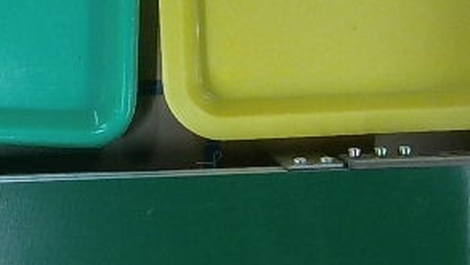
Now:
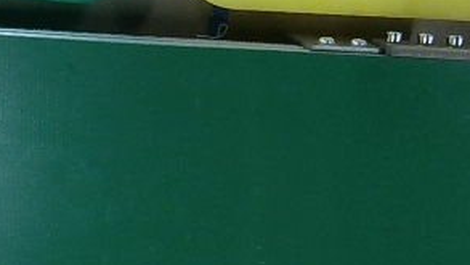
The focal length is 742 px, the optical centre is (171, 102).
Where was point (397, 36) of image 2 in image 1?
[356, 151]
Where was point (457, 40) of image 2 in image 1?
[406, 150]
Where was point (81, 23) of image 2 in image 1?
[99, 162]
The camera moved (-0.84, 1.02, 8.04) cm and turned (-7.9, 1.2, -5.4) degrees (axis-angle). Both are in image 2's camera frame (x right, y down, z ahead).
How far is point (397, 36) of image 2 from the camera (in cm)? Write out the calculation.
Same point in image 1: (356, 151)
Lens distortion: small
Without the rotation = (356, 151) rotated by (7.9, -1.2, 5.4) degrees = (339, 65)
Parallax in x = 339 - 397 = -58 px
Pixels from centre = 339 - 171 = 168 px
Depth = (focal length * move right - pixels from centre * move ahead) / parallax = (742 * (-0.84) - 168 * 8.04) / (-58) = (-623.28 - 1350.72) / (-58) = -1974 / (-58) = 34.0 cm
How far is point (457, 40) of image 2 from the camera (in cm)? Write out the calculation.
Same point in image 1: (406, 150)
Lens distortion: small
Without the rotation = (406, 150) rotated by (7.9, -1.2, 5.4) degrees = (388, 69)
Parallax in x = 388 - 457 = -69 px
Pixels from centre = 388 - 171 = 217 px
Depth = (focal length * move right - pixels from centre * move ahead) / parallax = (742 * (-0.84) - 217 * 8.04) / (-69) = (-623.28 - 1744.68) / (-69) = -2367.96 / (-69) = 34.3 cm
